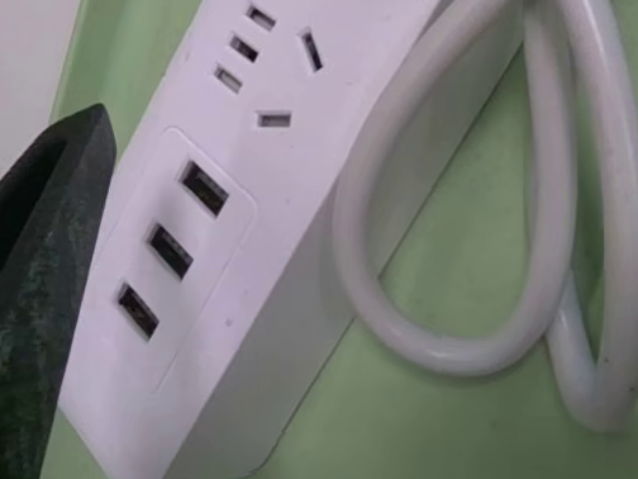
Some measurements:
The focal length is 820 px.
[request] which is nearer, the power strip at (258, 184) or point (98, 331)
[reply] The power strip at (258, 184)
[request] Which is farther from the spot the photo was taken from, point (560, 188) or point (332, 474)?
[reply] Point (332, 474)
[request] So how far away from us is point (560, 337) in this picture?
[reply] 13.5 centimeters
[request] how far apart the power strip at (258, 184) and point (560, 337)
[reply] 5.7 centimeters
[request] Camera distance of point (115, 46)?
[reply] 21.1 centimeters
[request] I need to know: is point (266, 90) over 7.1 centimeters from the camera?
[reply] Yes
[request] Tell me the distance from the viewpoint to point (171, 376).
[reply] 15.3 centimeters
